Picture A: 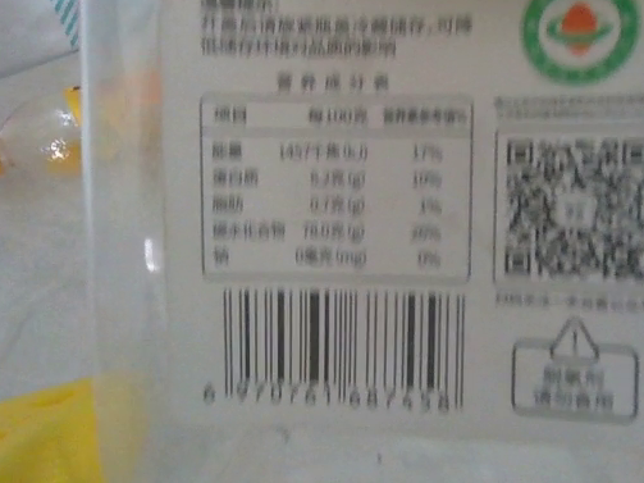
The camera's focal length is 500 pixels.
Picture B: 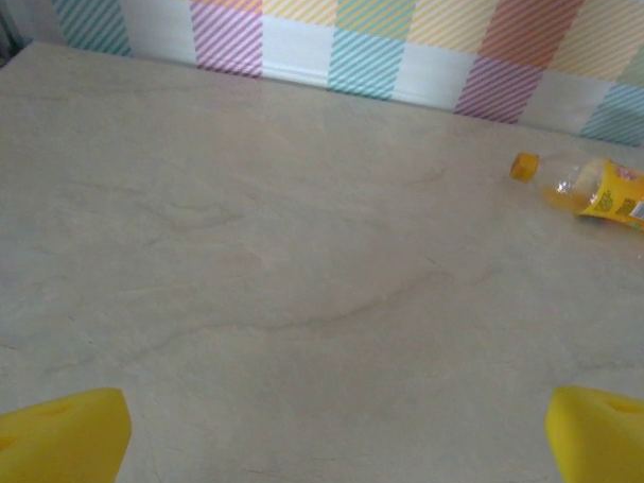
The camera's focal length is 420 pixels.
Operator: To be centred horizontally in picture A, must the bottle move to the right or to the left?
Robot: right
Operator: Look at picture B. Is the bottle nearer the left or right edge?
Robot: right
